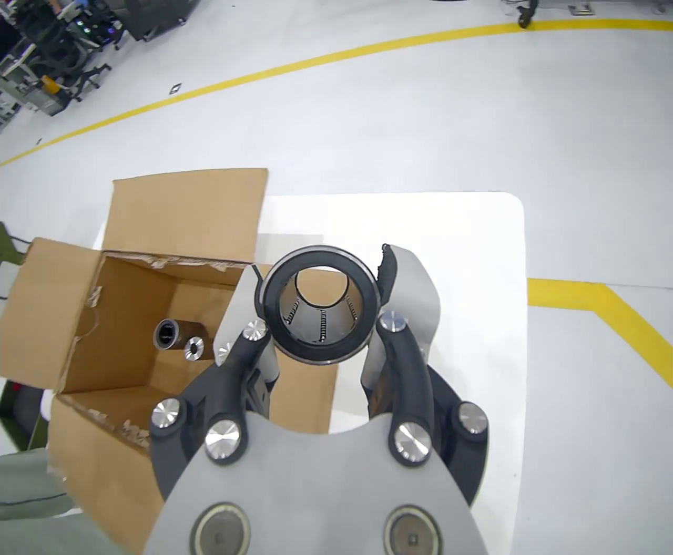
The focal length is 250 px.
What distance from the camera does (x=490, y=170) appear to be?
104.7 cm

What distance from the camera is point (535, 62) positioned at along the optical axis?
1.140 m

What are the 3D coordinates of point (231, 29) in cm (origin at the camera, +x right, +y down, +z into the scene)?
(-89.0, -228.0, 223.3)

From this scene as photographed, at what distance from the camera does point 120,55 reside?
121.98 inches

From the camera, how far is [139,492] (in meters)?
0.254

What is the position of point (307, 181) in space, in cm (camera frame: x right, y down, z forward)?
(-10.3, -46.9, 135.2)

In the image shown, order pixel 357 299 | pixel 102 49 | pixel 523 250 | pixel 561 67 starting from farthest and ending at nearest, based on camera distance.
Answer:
pixel 102 49 → pixel 561 67 → pixel 523 250 → pixel 357 299

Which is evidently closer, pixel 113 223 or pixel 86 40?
pixel 113 223

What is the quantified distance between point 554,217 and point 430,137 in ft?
2.148

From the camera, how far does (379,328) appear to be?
8.4 cm

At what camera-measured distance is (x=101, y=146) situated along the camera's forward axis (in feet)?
7.426

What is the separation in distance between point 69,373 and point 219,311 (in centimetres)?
23.4

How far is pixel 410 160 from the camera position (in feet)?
3.919

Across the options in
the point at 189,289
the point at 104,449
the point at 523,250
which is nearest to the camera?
the point at 104,449

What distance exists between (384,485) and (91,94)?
186.99 inches

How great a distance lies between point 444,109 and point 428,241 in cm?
122.4

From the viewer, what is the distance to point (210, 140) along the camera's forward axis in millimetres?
1727

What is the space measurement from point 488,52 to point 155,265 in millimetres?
1879

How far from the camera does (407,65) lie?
1408 mm

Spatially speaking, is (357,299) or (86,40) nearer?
(357,299)

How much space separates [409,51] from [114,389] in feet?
6.740

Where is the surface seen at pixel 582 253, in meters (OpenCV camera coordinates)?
(0.923, -0.053, 0.819)
